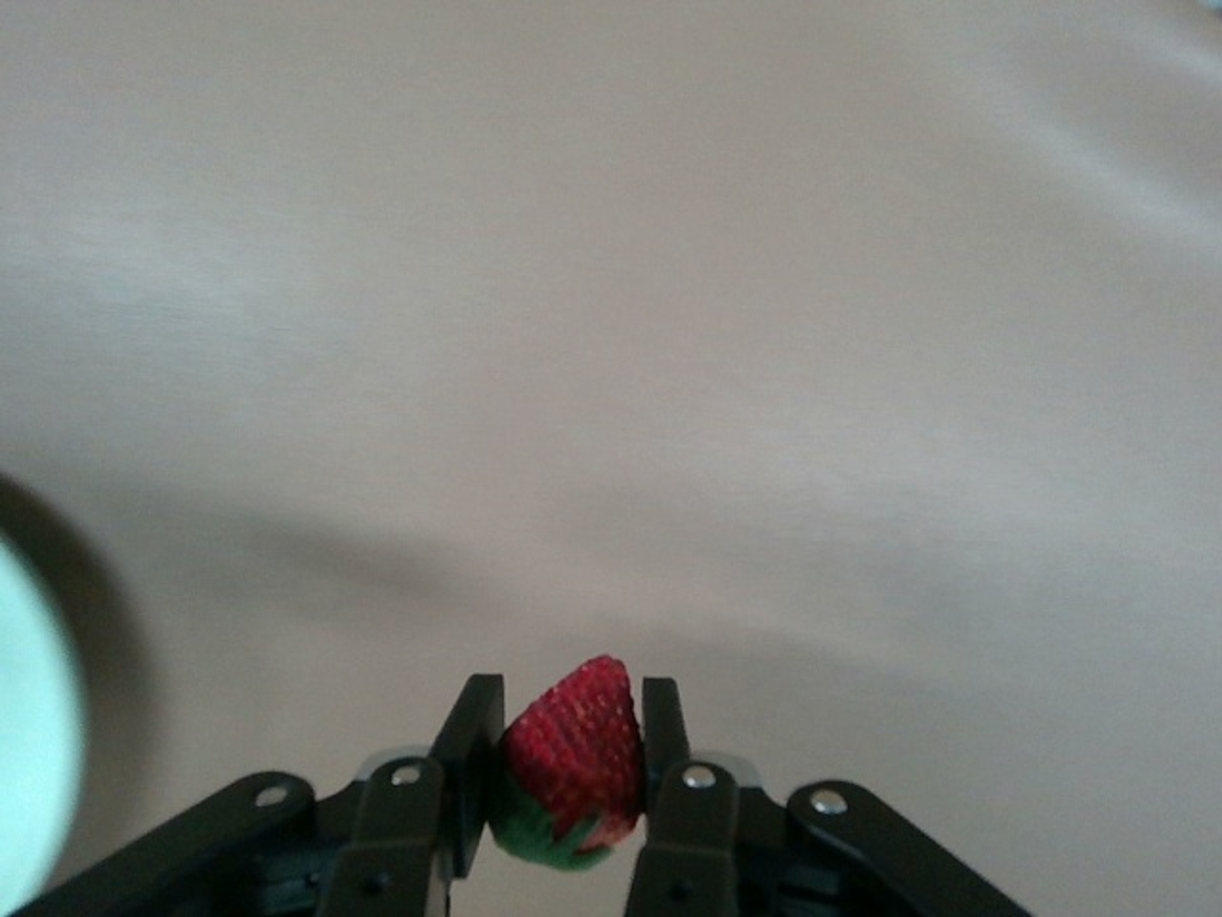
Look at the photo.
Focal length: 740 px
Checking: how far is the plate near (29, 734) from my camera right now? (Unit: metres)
about 0.248 m
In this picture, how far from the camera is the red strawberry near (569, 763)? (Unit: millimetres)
about 127 mm
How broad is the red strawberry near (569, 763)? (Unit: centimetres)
about 2.7 cm
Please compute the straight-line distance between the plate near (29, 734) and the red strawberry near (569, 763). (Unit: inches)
about 9.0 in
